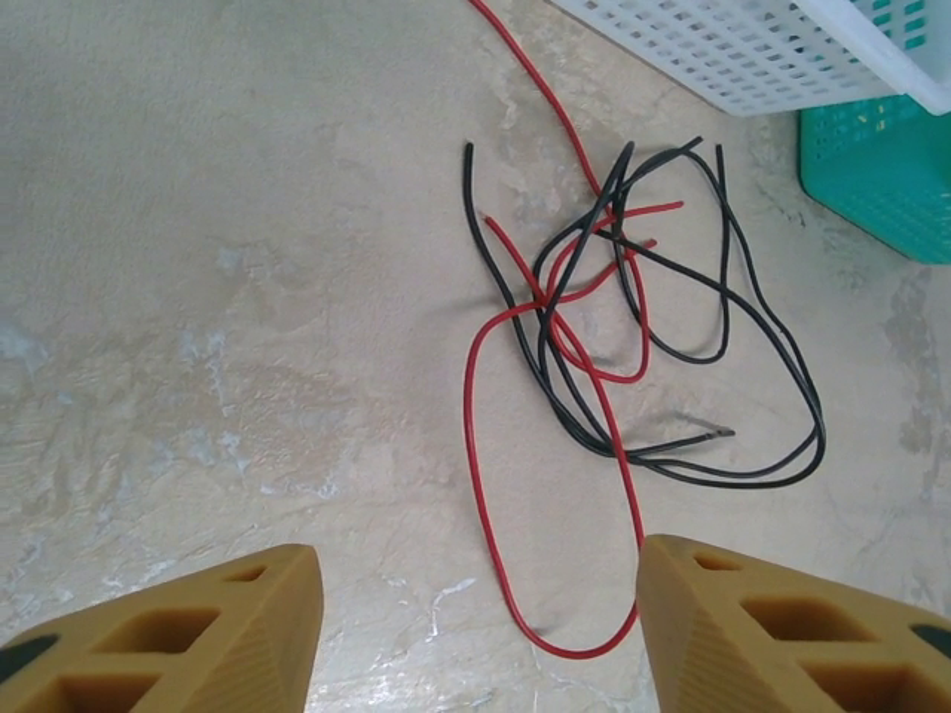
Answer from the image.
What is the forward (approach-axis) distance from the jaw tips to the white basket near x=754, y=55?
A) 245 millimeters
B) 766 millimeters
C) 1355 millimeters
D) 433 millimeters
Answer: A
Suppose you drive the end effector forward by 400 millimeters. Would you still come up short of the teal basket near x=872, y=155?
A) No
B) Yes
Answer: A
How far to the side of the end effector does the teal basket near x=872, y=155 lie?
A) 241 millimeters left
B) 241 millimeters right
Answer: B
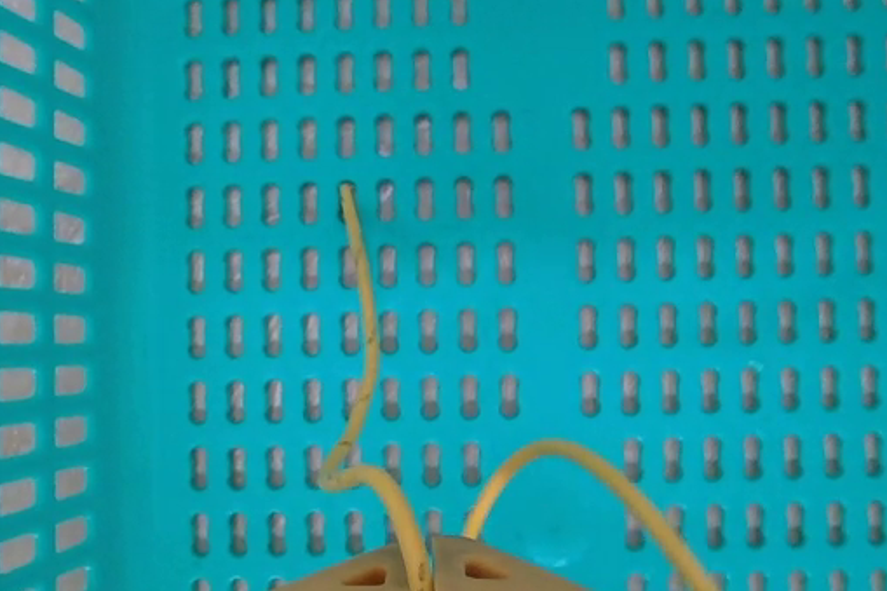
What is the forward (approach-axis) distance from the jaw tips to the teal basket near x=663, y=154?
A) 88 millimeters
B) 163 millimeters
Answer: A
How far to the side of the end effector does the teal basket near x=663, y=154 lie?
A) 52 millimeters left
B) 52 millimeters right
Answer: B
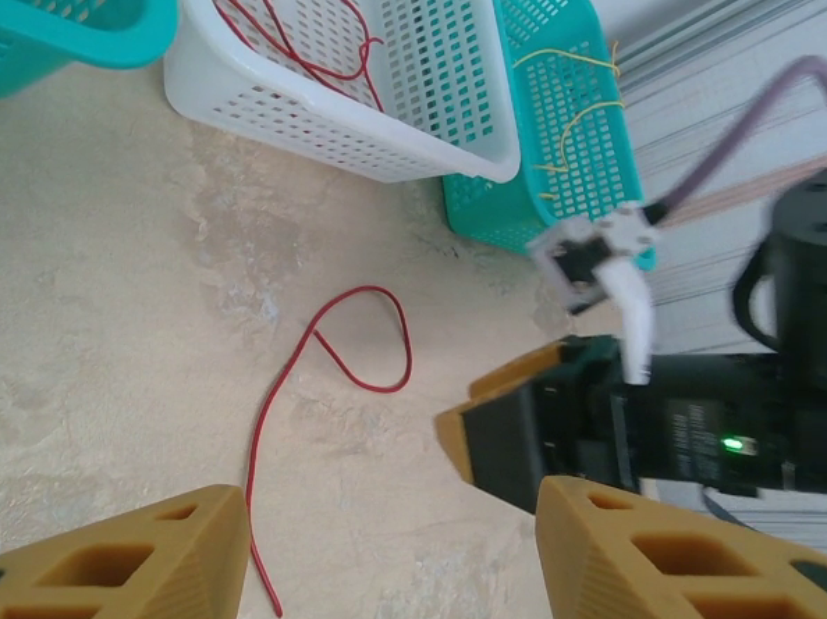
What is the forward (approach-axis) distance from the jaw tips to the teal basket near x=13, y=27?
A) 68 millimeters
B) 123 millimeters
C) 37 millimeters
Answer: B
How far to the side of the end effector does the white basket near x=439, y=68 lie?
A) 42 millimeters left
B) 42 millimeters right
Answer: B
